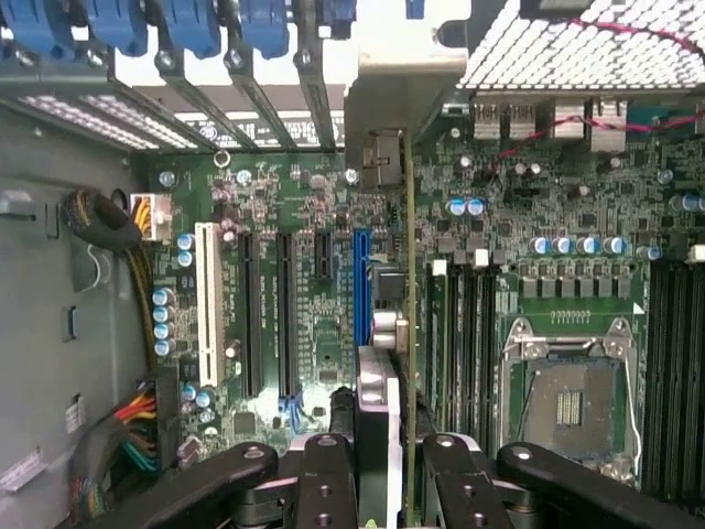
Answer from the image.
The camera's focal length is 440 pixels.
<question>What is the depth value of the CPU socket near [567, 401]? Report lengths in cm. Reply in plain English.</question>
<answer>The depth of the CPU socket near [567, 401] is 24.0 cm.</answer>
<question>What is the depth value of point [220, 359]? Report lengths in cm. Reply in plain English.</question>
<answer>The depth of point [220, 359] is 23.2 cm.</answer>
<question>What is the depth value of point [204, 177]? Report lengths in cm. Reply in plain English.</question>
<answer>The depth of point [204, 177] is 23.4 cm.</answer>
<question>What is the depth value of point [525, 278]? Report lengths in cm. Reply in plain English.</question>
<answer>The depth of point [525, 278] is 23.6 cm.</answer>
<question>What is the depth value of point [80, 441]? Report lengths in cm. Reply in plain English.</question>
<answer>The depth of point [80, 441] is 18.3 cm.</answer>
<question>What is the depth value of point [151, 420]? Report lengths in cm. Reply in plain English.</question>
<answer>The depth of point [151, 420] is 21.9 cm.</answer>
